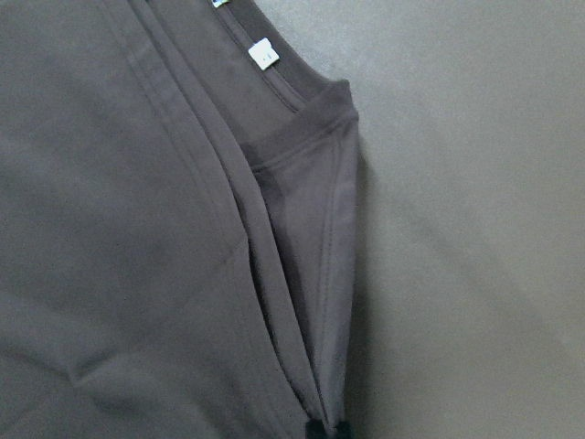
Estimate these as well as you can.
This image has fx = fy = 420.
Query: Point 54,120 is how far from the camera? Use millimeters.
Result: Roughly 289 mm.
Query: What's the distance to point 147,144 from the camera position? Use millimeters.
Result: Roughly 268 mm.
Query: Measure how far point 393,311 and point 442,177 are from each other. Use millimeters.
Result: Roughly 76 mm.
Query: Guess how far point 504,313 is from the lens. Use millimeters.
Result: Roughly 209 mm.
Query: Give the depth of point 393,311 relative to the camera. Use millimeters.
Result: Roughly 220 mm.
